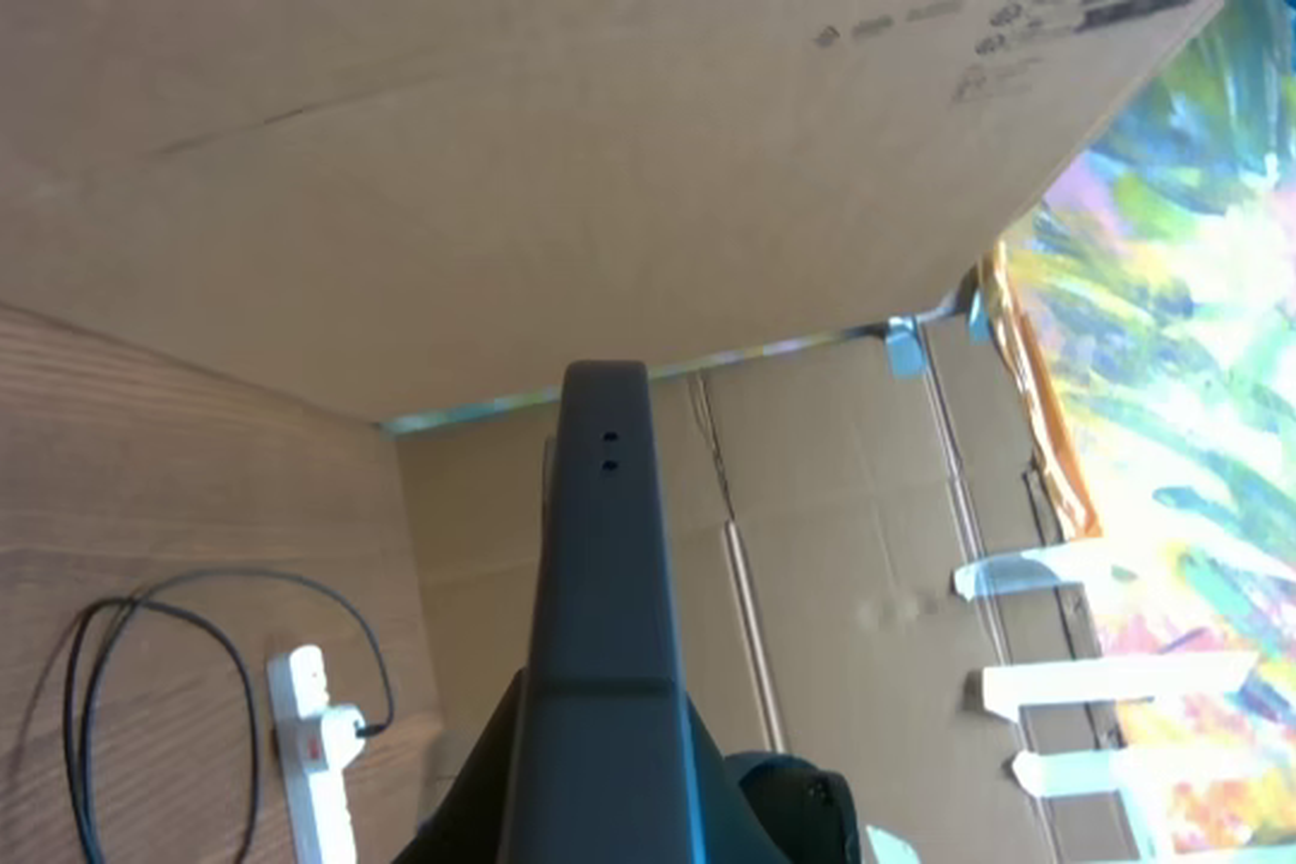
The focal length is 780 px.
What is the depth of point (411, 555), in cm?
108.9
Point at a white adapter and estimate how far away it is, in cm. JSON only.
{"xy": [318, 728], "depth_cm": 66.2}
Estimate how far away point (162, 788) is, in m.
0.526
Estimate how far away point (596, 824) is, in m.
0.063
